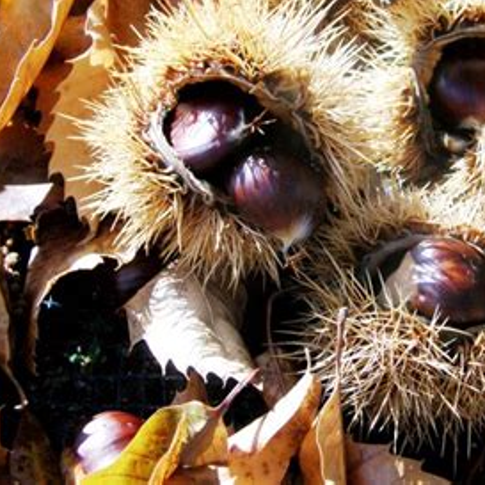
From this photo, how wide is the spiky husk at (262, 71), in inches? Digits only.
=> 3.1
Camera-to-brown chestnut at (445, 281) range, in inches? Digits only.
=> 16.7
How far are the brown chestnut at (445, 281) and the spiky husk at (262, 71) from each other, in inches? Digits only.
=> 2.7
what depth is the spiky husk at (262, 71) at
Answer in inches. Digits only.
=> 16.9
